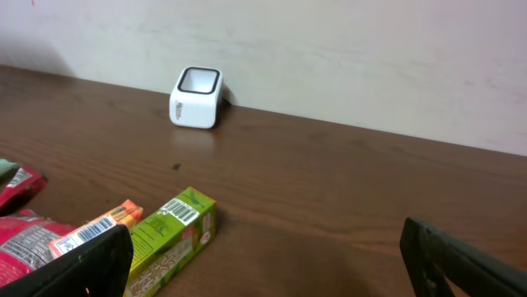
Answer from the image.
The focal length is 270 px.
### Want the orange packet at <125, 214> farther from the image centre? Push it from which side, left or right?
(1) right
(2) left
(1) right

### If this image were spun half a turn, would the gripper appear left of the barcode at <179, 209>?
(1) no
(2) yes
(2) yes

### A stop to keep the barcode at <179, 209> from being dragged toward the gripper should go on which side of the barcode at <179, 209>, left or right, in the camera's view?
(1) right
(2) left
(1) right

